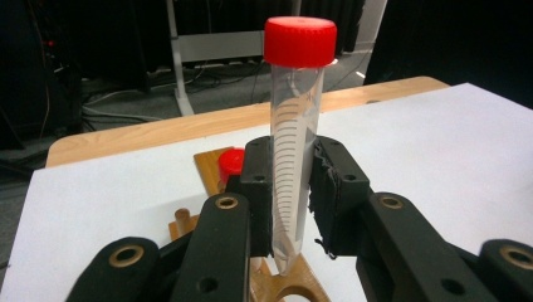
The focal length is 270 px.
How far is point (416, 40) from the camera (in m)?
1.267
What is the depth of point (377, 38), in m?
1.451
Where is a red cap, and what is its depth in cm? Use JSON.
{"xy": [301, 37], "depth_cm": 6.7}
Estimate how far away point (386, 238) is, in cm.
6.0
